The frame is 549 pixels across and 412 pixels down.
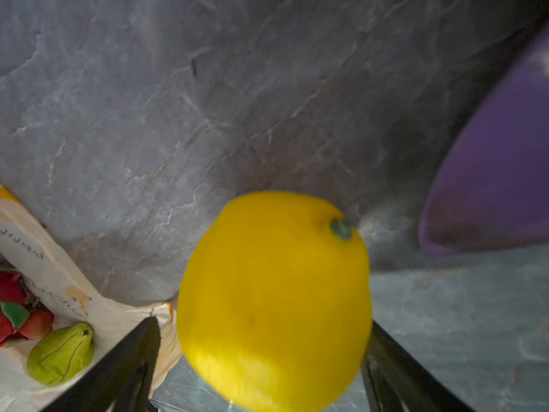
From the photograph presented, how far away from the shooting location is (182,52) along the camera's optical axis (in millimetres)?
83

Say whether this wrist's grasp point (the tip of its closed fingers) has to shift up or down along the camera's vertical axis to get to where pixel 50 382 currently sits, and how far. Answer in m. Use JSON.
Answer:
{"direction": "down", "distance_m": 0.152}

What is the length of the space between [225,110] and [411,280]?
0.339ft

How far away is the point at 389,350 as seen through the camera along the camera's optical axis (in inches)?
3.09

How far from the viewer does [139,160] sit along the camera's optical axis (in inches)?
4.60

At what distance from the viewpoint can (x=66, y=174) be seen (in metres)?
0.14

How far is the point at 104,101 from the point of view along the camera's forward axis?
0.10 m

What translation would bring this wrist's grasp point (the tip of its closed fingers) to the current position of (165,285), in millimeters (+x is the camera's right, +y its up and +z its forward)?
(-77, -10, 80)

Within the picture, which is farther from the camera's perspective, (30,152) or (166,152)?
(30,152)

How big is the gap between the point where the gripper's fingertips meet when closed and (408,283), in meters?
0.07

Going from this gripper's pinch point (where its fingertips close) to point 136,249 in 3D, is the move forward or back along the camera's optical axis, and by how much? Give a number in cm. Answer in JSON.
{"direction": "forward", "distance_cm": 6.6}

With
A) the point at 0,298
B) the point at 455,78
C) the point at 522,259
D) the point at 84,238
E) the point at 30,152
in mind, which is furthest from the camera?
the point at 0,298

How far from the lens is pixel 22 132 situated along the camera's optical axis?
0.13 metres

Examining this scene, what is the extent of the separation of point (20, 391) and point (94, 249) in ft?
0.60

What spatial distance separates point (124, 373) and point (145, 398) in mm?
21

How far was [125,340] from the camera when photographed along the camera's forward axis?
75 millimetres

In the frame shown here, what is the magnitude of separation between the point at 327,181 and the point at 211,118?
0.174ft

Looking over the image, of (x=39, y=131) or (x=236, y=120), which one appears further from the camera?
(x=39, y=131)

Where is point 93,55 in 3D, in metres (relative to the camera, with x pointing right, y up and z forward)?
(-0.080, 0.062, 0.093)

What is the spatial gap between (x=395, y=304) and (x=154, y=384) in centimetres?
29.9

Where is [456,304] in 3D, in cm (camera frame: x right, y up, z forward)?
(7.6, -3.9, 10.6)

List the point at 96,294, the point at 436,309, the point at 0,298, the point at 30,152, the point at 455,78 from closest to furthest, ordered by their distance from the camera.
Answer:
the point at 455,78
the point at 436,309
the point at 30,152
the point at 96,294
the point at 0,298

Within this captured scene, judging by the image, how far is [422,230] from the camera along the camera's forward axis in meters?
0.08

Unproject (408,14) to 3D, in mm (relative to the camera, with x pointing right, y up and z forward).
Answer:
(35, 47, 63)

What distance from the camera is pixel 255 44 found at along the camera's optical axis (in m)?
0.07

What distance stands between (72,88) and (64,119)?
0.89 inches

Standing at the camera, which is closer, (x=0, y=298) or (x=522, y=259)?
(x=522, y=259)
